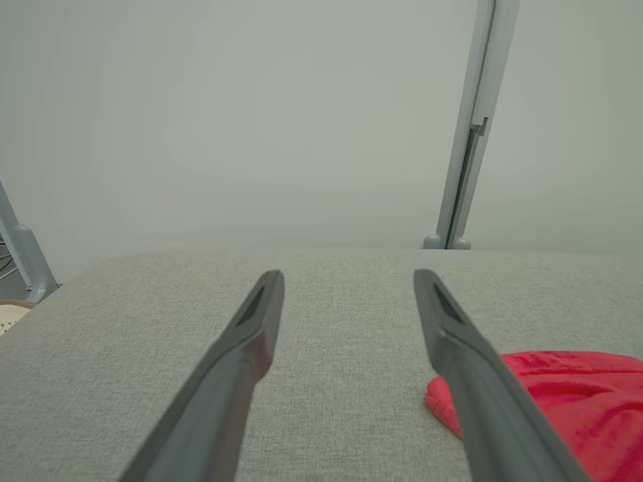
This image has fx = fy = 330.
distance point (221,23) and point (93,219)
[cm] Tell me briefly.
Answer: From point (221,23) to point (93,219) it is 51.8 cm.
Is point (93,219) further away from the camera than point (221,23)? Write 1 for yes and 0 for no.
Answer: 1
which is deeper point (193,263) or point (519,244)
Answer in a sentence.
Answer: Comparing how far point (193,263) and point (519,244) are from the camera, the farther is point (519,244).
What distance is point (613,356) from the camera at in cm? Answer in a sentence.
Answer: From where the picture was taken, point (613,356) is about 21.2 cm away.
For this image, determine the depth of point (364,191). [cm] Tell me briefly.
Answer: Looking through the camera, point (364,191) is about 72.1 cm away.
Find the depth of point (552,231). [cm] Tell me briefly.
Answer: The picture puts point (552,231) at a depth of 71.3 cm.
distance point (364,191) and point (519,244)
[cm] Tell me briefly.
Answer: As the crow flies, point (364,191) to point (519,244) is 38.7 cm.
